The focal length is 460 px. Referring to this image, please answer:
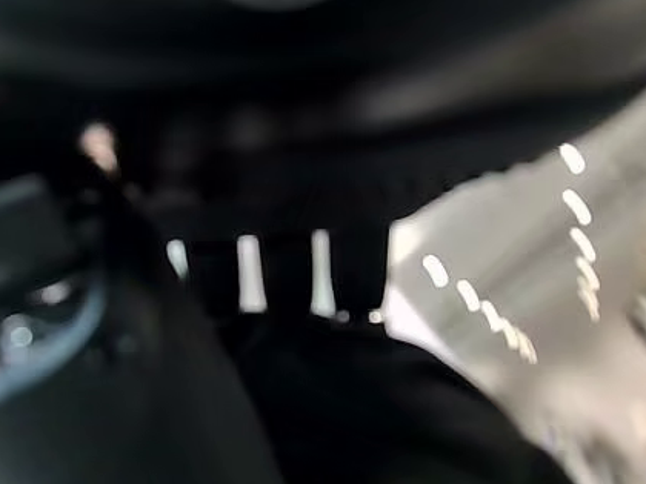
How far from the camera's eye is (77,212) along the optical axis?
0.055 meters

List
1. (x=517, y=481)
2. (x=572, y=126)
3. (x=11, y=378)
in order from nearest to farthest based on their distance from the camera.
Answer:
(x=11, y=378) → (x=572, y=126) → (x=517, y=481)

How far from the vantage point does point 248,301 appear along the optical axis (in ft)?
0.411

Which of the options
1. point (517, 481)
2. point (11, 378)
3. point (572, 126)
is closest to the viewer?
point (11, 378)

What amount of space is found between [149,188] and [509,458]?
91 millimetres

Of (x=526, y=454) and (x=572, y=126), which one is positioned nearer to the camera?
(x=572, y=126)

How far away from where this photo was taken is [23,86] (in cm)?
4.9

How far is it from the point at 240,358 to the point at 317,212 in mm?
52

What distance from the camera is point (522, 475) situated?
99 millimetres

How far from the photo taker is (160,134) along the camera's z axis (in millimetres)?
54

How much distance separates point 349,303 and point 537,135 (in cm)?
7.0

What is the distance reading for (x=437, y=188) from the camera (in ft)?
0.242

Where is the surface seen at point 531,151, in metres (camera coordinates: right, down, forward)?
(0.029, -0.013, 0.070)

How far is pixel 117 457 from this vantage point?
0.174 feet

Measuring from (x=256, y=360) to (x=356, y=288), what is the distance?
0.034 m

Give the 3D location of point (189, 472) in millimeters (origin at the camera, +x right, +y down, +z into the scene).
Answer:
(-18, 31, 59)

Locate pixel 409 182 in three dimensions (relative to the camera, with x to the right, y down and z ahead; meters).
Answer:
(0.012, -0.009, 0.069)

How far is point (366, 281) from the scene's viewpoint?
0.127 metres

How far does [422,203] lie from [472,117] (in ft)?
0.069

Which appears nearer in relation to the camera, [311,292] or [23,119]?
[23,119]

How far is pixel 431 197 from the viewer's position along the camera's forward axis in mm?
77

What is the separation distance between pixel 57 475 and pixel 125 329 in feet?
0.064

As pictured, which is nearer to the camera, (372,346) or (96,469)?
(96,469)
